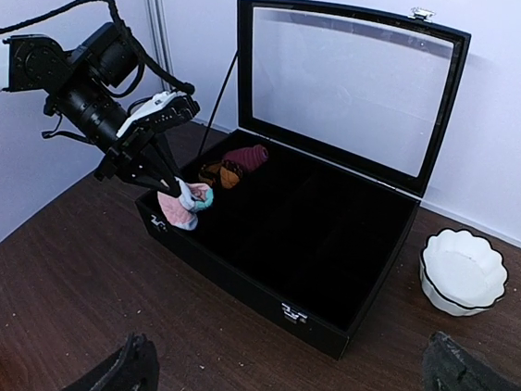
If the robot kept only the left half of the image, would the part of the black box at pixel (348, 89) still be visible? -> no
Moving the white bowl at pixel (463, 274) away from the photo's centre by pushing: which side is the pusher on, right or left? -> left
